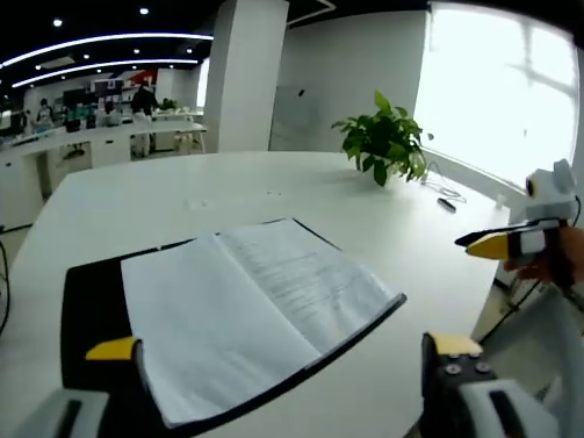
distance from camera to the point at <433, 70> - 6 ft
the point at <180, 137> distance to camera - 14 ft
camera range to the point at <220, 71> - 8 ft
